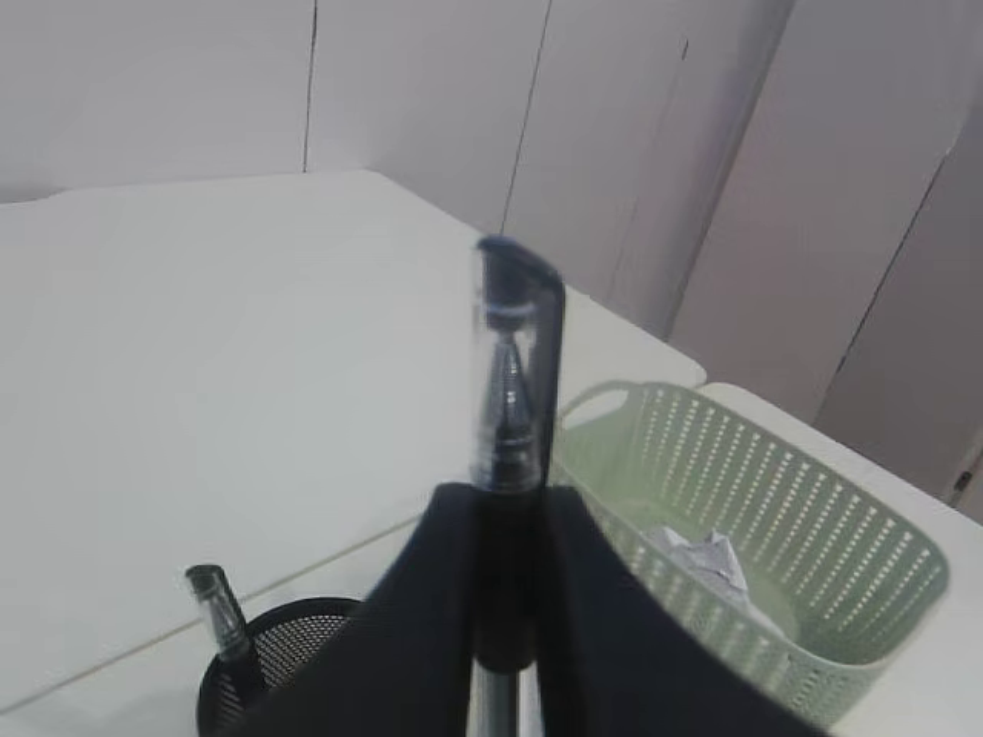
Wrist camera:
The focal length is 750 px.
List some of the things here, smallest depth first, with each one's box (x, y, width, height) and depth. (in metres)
- black mesh pen holder: [197, 597, 162, 140], 0.298 m
- white crumpled tissue: [645, 527, 140, 110], 0.421 m
- light green plastic basket: [553, 382, 396, 344], 0.463 m

